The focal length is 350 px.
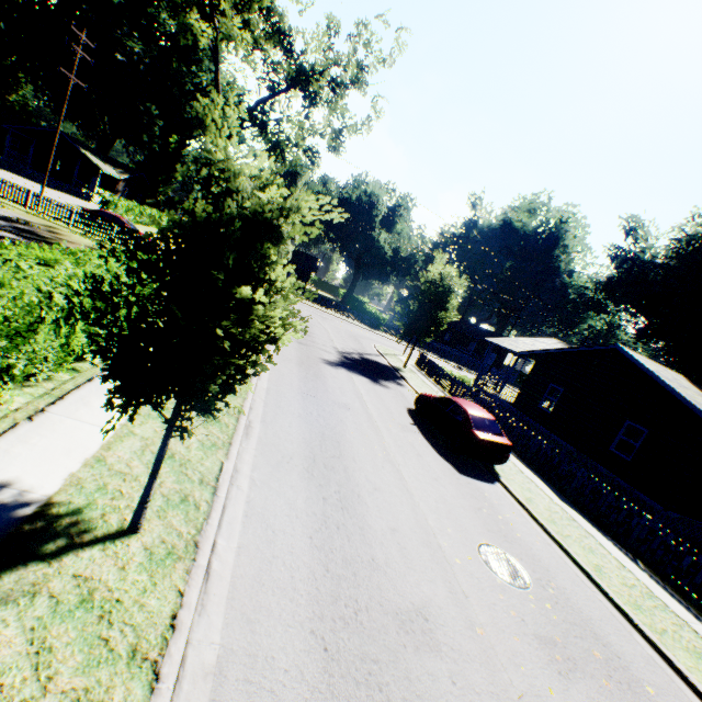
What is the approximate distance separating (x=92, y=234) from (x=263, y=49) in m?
17.0

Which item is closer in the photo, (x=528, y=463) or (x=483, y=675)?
(x=483, y=675)

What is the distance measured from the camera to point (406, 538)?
22.6 ft

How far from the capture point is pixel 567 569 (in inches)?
331

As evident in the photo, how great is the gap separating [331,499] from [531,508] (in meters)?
7.21

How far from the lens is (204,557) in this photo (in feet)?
14.9

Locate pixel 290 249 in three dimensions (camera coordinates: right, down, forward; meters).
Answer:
(-0.77, -1.29, 4.46)

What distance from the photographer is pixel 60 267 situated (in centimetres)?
675

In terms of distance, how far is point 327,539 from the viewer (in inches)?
235

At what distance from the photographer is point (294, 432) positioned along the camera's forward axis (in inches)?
360

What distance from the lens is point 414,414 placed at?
15617mm

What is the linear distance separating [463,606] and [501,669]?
937 millimetres

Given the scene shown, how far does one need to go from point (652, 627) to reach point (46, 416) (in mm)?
12384

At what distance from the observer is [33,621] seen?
3217 millimetres

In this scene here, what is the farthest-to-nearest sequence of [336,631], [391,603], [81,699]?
[391,603] → [336,631] → [81,699]

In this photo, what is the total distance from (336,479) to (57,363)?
596 centimetres

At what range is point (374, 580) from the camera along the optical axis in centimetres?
553

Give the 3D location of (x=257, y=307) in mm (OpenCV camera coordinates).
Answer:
(-1057, -488, 3955)

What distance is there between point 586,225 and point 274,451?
7964 cm

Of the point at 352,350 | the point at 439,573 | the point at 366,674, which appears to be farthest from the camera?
the point at 352,350

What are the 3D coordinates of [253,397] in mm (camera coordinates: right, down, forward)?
(-2807, 1348, 10148)

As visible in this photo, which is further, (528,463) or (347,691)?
(528,463)

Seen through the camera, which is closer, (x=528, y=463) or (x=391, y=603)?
(x=391, y=603)
